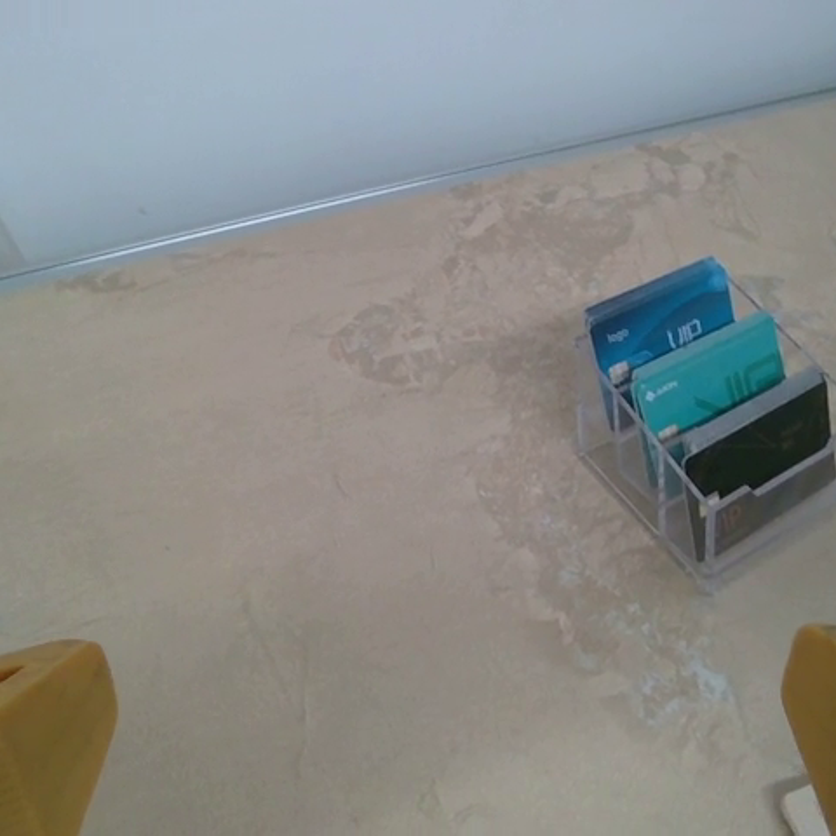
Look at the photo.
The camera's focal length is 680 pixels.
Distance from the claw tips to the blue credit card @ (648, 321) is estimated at 266 mm.
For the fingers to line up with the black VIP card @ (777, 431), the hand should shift 154 mm to the right.
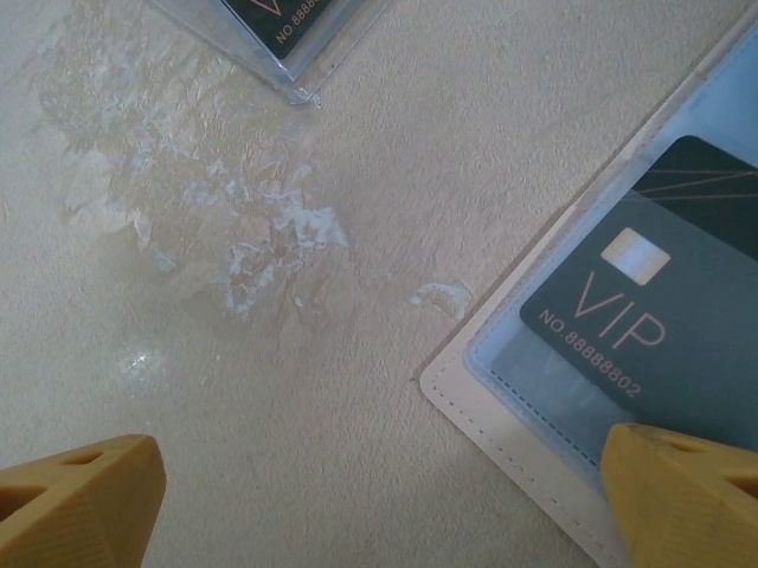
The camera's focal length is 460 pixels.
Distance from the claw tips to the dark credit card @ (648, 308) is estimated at 66 mm.
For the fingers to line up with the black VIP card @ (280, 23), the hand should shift 29 mm to the left.
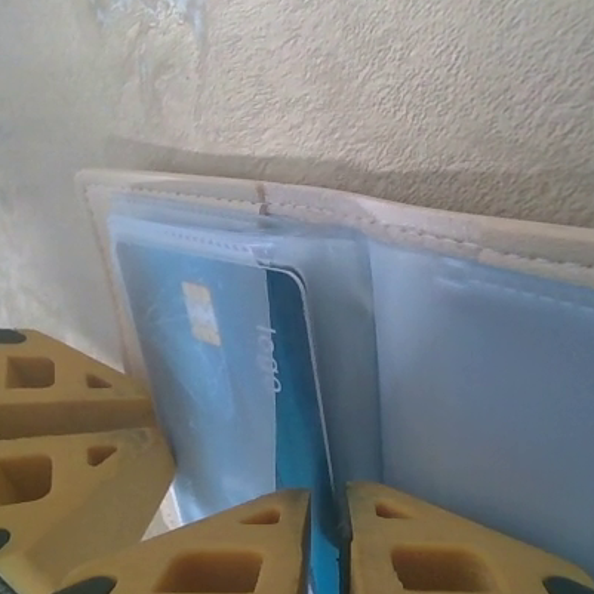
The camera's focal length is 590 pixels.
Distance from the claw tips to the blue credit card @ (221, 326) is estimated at 38 mm.
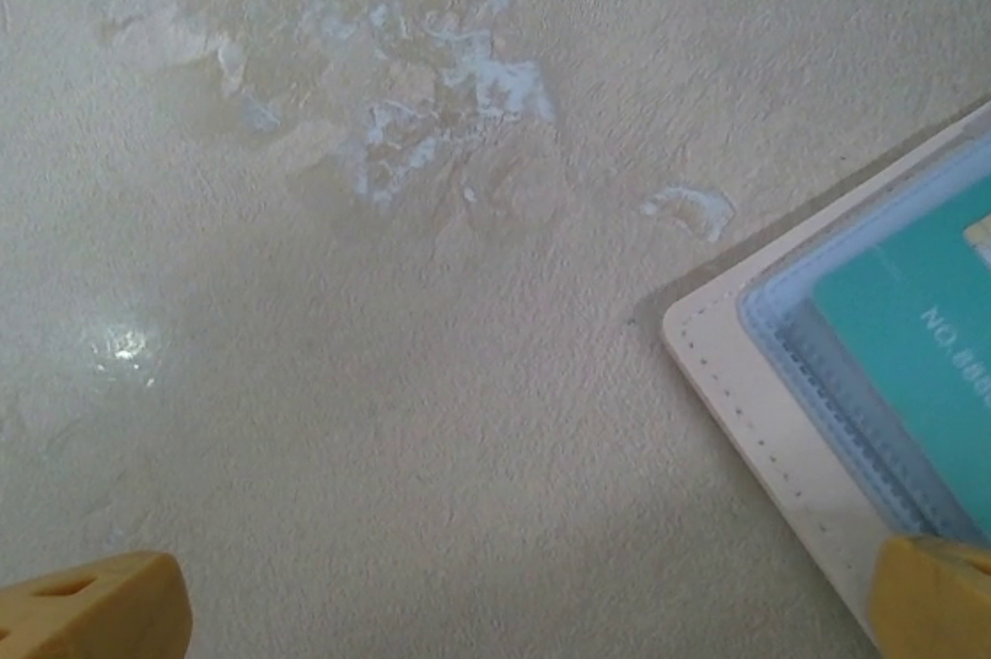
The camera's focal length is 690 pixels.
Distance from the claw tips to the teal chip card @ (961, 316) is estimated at 74 mm.
